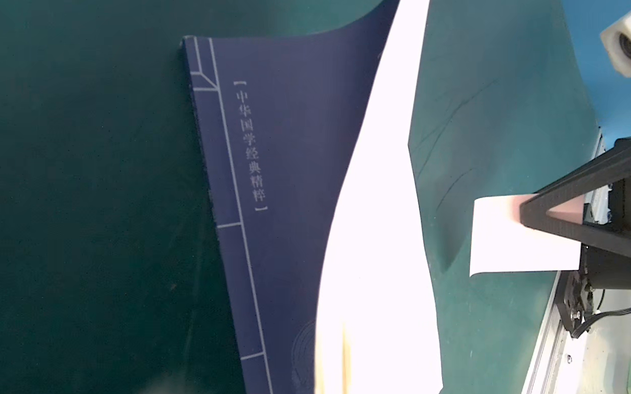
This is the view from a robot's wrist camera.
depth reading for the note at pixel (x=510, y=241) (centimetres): 22.0
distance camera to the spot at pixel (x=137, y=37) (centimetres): 12.5
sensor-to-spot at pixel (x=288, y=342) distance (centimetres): 14.3
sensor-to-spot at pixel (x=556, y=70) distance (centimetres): 39.7
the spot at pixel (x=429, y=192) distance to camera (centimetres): 21.7
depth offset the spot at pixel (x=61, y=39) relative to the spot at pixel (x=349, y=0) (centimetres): -7.4
